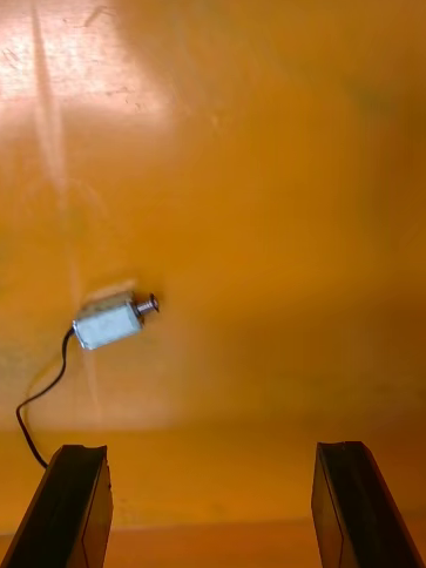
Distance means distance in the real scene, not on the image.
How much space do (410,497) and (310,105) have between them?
163 millimetres

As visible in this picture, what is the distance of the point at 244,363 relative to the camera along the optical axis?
6.72 inches

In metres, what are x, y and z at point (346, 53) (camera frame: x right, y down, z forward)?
(0.039, -0.068, 0.129)

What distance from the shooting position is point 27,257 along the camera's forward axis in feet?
0.505

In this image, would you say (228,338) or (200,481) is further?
(200,481)

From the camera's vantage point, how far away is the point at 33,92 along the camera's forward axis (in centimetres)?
13.3

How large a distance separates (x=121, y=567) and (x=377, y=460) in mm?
110

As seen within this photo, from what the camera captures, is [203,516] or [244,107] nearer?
[244,107]

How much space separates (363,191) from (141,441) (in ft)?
0.408

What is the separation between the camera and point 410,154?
0.462 ft

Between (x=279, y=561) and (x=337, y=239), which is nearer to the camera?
(x=337, y=239)

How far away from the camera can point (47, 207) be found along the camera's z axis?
147 mm

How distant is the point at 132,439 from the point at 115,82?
130 millimetres

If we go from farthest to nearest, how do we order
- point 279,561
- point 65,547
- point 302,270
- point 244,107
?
point 279,561, point 302,270, point 244,107, point 65,547

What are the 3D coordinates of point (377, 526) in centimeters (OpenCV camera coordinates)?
(2.8, 4.1, 8.2)

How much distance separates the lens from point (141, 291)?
0.159 metres

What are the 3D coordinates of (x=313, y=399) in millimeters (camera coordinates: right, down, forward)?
(38, 43, 177)

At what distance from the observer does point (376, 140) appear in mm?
139

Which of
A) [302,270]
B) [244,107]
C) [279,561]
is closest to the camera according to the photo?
[244,107]

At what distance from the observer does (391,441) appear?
18.5 centimetres

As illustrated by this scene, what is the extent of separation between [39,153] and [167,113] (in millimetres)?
42

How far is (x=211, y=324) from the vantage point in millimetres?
164

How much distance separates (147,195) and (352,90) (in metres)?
0.071
